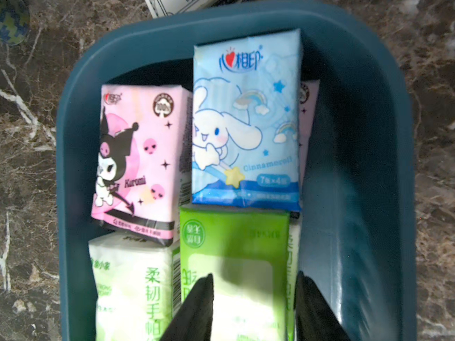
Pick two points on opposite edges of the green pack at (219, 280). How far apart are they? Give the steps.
True span ≈ 5.0 cm
Edges: (181, 280), (286, 281)
Span in pixels = √((286 − 181)² + (281 − 280)²) = 105 px
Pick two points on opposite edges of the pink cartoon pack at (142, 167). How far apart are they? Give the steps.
True span ≈ 6.9 cm
Edges: (137, 232), (149, 86)
Span in pixels = √((149 − 137)² + (232 − 86)²) = 146 px
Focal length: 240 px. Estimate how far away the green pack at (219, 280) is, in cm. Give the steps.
Depth = focal length × true span / span in pixels = 240 × 5.0 / 105 = 11.4 cm
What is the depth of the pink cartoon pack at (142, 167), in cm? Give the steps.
Depth = focal length × true span / span in pixels = 240 × 6.9 / 146 = 11.3 cm
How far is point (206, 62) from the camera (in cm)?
11.4
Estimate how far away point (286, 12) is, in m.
0.099
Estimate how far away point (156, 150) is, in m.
0.116
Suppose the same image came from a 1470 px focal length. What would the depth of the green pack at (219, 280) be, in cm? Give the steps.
Depth = focal length × true span / span in pixels = 1470 × 5.0 / 105 = 70.0 cm
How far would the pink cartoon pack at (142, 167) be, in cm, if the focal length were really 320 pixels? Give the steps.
Depth = focal length × true span / span in pixels = 320 × 6.9 / 146 = 15.1 cm
